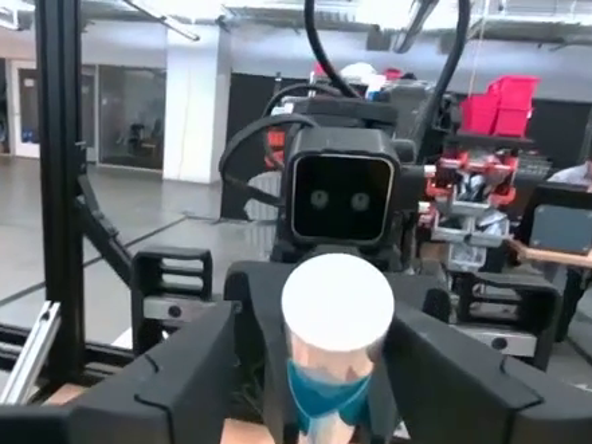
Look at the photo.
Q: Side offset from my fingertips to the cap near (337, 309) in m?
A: 0.004 m right.
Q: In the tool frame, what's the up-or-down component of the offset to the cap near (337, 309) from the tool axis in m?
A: 0.014 m up.
